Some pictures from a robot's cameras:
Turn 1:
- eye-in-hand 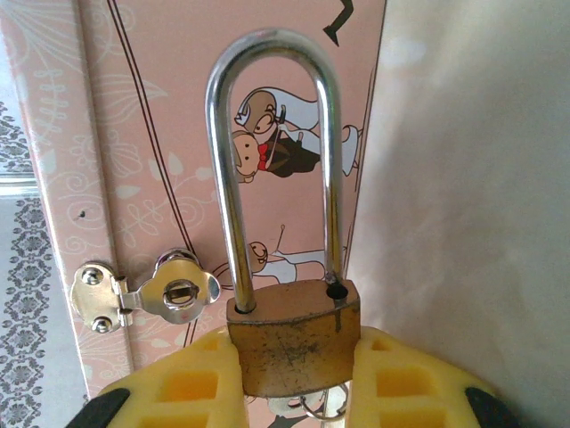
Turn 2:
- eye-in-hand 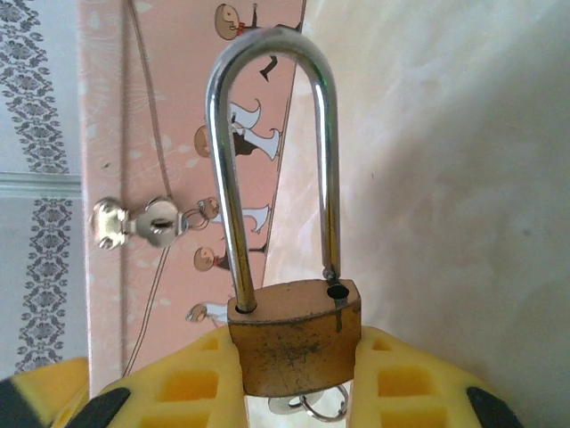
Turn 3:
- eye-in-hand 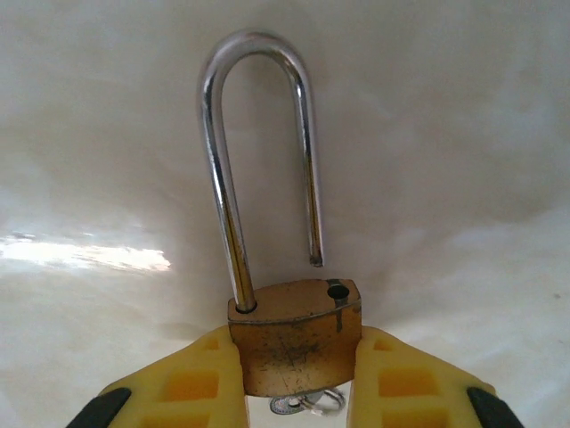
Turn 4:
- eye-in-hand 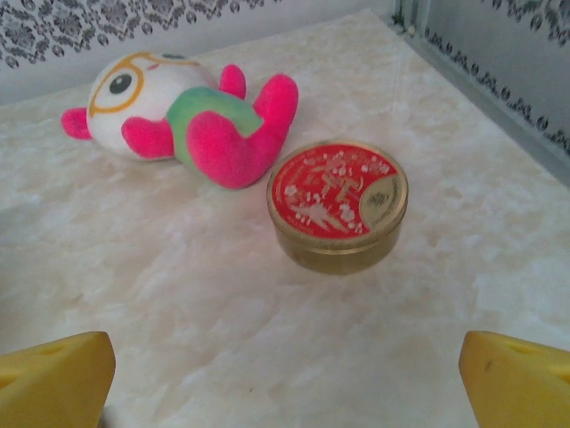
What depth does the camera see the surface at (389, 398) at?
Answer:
About 7.6 inches.
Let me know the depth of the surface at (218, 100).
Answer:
About 11.2 inches.
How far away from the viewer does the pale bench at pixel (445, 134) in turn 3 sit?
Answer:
About 3.1 inches.
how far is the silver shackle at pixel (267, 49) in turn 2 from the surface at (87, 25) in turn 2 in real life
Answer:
About 3.8 inches.
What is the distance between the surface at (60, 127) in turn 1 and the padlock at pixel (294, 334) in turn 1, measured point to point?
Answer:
About 2.7 inches.
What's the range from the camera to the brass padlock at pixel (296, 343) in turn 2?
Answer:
About 3.1 inches.
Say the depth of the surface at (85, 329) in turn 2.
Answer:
About 26.8 inches.
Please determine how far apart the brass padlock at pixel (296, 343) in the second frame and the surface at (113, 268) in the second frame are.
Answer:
About 4.3 inches.
